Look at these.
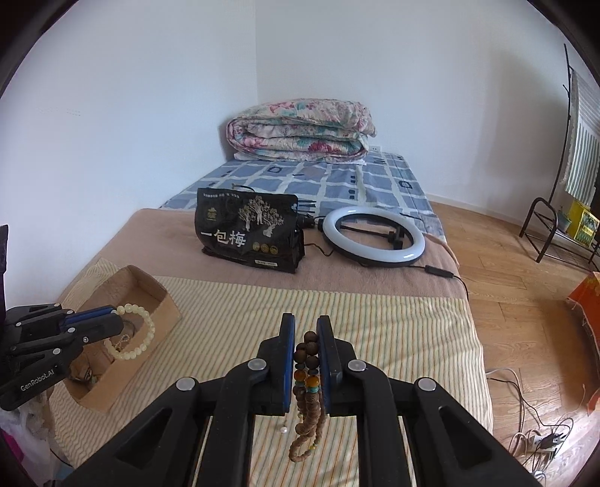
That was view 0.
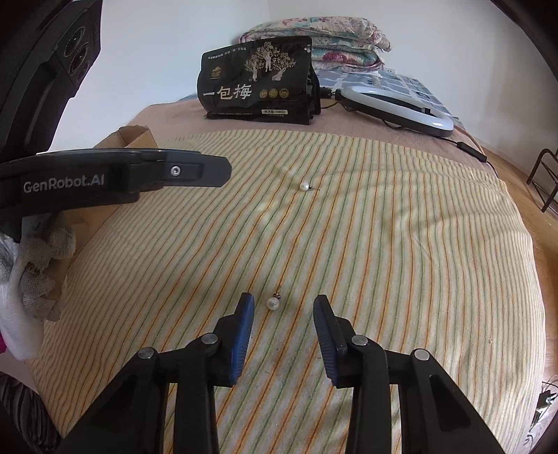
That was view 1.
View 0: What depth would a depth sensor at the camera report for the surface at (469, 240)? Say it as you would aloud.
Forty-four inches.

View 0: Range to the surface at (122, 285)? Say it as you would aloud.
Fifteen inches.

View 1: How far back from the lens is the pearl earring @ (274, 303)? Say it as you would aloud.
Five inches.

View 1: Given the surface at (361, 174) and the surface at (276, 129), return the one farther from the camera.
The surface at (276, 129).

